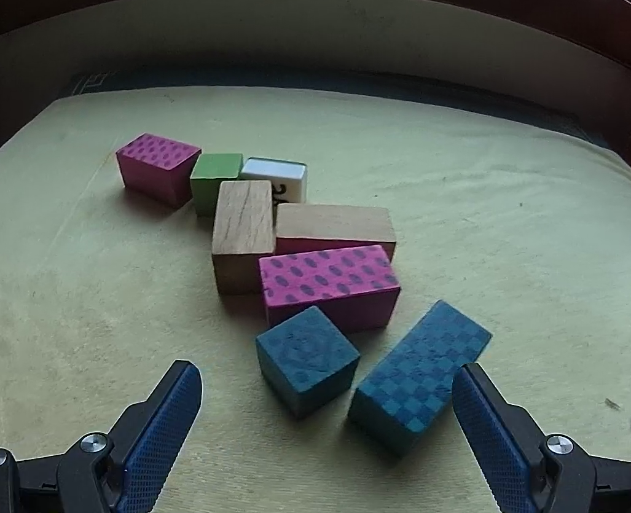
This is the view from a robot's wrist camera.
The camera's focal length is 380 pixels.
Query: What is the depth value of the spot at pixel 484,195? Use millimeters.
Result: Close to 266 mm.
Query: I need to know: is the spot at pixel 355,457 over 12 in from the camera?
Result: nope
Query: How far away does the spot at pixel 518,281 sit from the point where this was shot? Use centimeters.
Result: It's roughly 21 cm from the lens.
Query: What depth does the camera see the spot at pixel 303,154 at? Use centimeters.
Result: Approximately 29 cm.
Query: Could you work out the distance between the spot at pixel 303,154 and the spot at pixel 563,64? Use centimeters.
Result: roughly 45 cm
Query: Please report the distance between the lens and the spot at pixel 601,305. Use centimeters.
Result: It's about 19 cm away.
